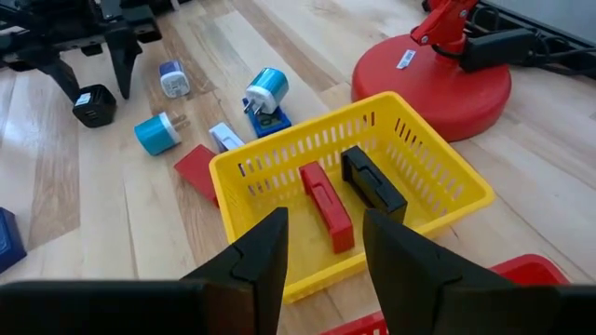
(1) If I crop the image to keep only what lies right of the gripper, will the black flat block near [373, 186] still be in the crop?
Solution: yes
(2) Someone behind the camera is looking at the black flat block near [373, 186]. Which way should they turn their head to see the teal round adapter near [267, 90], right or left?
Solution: left
